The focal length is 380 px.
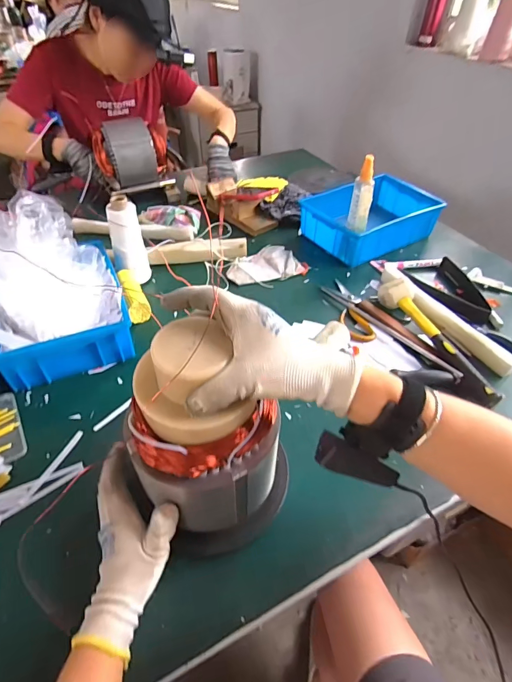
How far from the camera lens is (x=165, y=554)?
371 mm

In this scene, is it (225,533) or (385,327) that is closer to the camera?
(225,533)

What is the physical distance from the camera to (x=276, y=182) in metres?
1.16

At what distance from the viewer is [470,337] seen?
65.9cm

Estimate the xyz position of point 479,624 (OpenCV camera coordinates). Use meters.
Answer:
(0.593, 0.753, 0.994)

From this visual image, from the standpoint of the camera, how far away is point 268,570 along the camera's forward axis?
42.0cm

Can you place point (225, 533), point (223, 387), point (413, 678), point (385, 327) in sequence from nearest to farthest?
point (223, 387), point (225, 533), point (413, 678), point (385, 327)

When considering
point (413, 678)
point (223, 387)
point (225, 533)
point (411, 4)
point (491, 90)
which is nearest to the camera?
point (223, 387)

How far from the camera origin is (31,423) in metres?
0.54

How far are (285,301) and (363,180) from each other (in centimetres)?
28.3

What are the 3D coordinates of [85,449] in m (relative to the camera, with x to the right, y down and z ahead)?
(-0.234, 0.150, 0.519)

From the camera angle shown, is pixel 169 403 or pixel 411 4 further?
pixel 411 4

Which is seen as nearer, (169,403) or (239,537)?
(169,403)

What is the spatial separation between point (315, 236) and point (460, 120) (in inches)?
37.44

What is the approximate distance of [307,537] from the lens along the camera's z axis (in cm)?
44.0

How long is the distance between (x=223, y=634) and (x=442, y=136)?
1716 millimetres

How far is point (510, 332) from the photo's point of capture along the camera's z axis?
74.0 centimetres

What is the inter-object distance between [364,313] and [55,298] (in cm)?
54.0

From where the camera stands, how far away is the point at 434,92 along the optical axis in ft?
4.70

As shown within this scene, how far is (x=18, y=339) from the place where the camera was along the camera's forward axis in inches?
22.13

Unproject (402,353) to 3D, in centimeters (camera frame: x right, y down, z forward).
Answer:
(25.4, 2.3, 65.8)

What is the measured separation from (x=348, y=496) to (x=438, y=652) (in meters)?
0.88

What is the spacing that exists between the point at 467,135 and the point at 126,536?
1.67 m
